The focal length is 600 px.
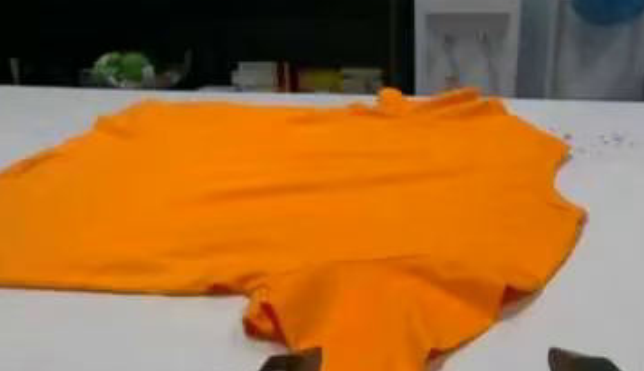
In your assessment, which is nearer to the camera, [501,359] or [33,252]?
[501,359]

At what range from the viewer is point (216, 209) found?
1.718 ft

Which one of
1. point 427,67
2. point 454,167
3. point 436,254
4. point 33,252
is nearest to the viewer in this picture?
point 436,254

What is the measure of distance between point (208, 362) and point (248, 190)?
8.97 inches

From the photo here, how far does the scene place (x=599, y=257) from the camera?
0.401m

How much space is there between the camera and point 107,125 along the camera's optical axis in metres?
0.747

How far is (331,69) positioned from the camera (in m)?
2.132

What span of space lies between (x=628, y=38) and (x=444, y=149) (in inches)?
62.01

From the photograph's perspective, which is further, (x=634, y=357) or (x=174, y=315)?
(x=174, y=315)

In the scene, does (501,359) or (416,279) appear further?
(416,279)

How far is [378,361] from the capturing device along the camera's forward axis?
317 mm

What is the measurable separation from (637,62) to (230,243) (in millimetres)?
1843

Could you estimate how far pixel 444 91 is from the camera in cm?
176.3

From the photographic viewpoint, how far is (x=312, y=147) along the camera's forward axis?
0.647 metres

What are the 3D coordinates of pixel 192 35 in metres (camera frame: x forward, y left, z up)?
(2.294, 0.456, 0.539)

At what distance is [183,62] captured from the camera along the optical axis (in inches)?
90.57

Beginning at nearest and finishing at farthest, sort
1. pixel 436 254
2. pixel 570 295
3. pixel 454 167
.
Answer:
pixel 570 295, pixel 436 254, pixel 454 167

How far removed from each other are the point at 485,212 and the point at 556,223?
58 mm

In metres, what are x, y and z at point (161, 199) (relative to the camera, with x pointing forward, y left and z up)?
(0.546, 0.137, -0.014)

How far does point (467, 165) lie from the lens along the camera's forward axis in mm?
570

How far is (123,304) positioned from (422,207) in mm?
237

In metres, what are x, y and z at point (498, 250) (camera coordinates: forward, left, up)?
(0.418, -0.127, -0.047)

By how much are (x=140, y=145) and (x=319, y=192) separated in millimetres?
250
